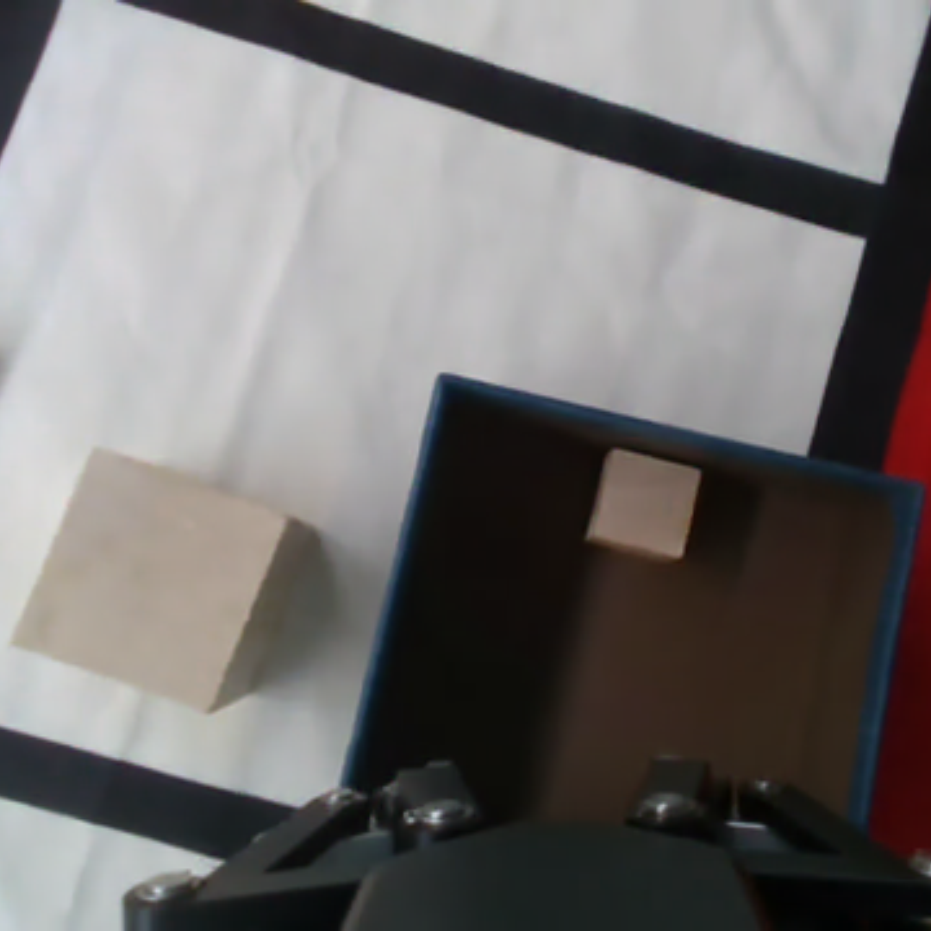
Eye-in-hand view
Question: Which side of the image would the tiny tan block at (647, 490) move toward on its way to the small tan cube at (159, 603), the left or the right?
a: right
b: left
Answer: b: left

Question: From this view, does the tiny tan block at (647, 490) appear wider than 0.01 metres?
a: Yes
b: No
Answer: a: Yes

